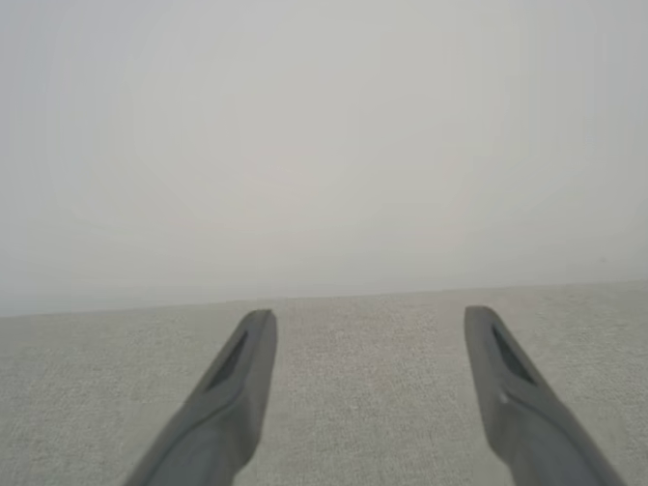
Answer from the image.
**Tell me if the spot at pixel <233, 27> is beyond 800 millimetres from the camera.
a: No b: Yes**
a

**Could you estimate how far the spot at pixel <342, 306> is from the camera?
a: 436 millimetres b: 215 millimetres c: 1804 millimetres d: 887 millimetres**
a

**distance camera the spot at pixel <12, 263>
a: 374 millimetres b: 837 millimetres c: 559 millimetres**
c

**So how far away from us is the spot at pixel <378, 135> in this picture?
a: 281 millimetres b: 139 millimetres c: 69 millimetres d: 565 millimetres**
d

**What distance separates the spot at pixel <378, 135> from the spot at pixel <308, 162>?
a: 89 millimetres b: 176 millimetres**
a

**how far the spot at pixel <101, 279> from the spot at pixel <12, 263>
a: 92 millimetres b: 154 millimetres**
a

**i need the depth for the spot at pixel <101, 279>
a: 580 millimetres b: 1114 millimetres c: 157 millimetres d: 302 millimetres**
a

